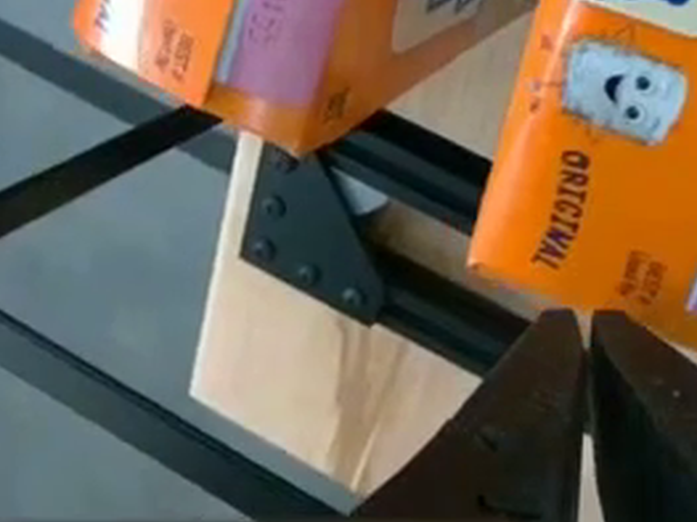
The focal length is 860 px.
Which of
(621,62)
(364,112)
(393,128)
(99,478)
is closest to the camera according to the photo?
(621,62)

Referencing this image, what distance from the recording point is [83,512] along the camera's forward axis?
84.07 inches

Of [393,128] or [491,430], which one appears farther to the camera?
[393,128]

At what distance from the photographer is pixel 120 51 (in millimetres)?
124

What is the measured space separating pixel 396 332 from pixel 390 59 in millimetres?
202

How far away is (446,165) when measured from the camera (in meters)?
0.282

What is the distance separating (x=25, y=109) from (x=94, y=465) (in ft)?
2.676

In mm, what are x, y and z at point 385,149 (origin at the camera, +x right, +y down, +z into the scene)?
(13, -37, 289)

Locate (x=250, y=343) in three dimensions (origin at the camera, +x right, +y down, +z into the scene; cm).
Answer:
(-4.0, 3.5, 38.9)

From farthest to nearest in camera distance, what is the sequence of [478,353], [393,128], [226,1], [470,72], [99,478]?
[99,478] > [478,353] > [393,128] > [470,72] > [226,1]

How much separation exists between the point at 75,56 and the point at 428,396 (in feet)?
4.267

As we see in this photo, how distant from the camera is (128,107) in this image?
4.905 feet

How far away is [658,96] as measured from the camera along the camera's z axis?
92 mm

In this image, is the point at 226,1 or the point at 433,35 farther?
the point at 433,35

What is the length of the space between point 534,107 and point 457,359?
22.5cm

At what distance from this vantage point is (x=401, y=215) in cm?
31.1

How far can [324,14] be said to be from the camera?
0.111 m

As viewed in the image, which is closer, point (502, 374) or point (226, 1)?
point (502, 374)

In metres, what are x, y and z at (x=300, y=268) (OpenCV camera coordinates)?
(-0.016, 0.002, 0.328)

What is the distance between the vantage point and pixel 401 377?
35.4 cm

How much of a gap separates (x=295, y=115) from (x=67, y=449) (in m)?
2.054

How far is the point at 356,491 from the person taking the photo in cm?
40.9

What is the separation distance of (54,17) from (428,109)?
4.519 feet
